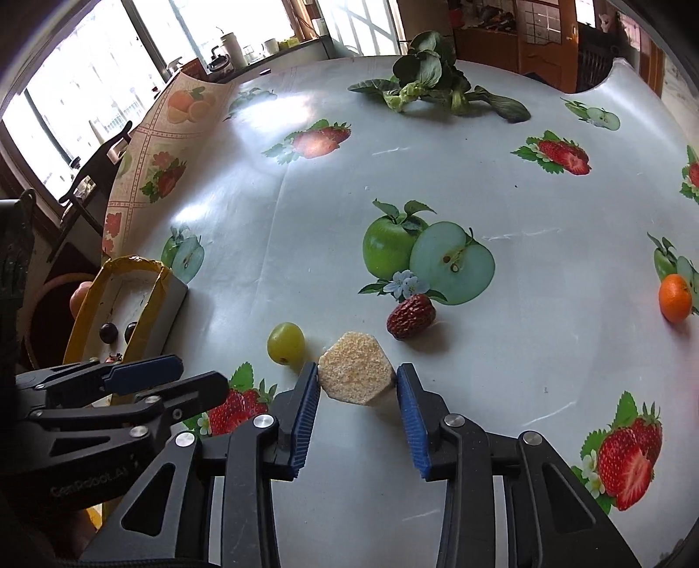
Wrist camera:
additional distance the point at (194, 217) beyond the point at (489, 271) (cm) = 10.0
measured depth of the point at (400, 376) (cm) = 10.8
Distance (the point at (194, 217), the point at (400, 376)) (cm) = 28.5
